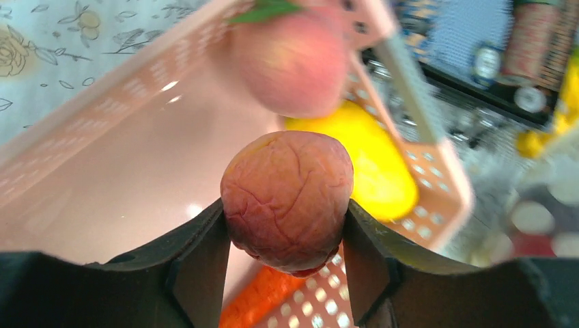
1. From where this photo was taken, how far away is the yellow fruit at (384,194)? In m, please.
0.220m.
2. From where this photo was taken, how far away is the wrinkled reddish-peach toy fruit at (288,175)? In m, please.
0.112m.
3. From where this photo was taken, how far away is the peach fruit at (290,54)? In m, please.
0.150m.
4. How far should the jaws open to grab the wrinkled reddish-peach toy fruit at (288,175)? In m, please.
0.051m, roughly.
